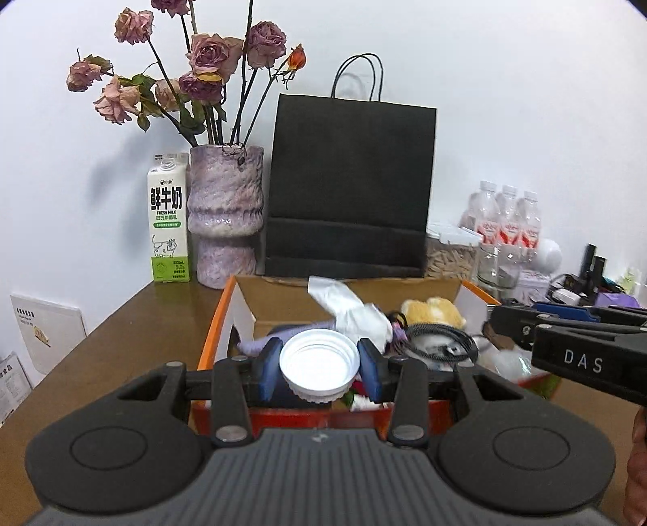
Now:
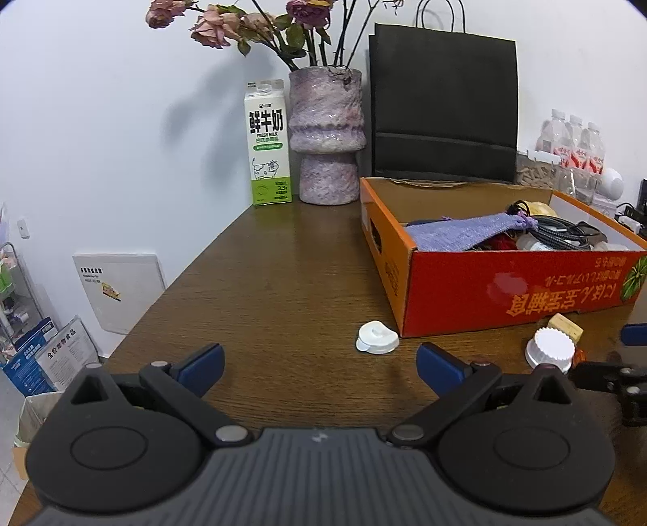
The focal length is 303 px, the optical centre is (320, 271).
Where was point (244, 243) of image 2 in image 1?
[124, 331]
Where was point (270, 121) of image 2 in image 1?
[169, 199]
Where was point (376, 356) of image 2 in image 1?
hidden
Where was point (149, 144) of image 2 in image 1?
[75, 201]
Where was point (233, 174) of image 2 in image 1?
[144, 243]
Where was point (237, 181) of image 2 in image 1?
[148, 250]
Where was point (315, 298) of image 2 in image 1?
hidden
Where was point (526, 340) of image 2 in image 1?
hidden
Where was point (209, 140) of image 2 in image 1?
[125, 206]
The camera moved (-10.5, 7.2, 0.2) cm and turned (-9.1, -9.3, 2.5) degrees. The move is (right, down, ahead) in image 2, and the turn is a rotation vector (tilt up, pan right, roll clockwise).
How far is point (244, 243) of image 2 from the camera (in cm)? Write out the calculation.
Match in image 1: (124, 331)
Lens distortion: too large to triangulate
Estimated depth: about 39.4 cm
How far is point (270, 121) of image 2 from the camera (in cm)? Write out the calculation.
Match in image 1: (169, 199)
Lens distortion: too large to triangulate
Estimated depth: about 48.6 cm
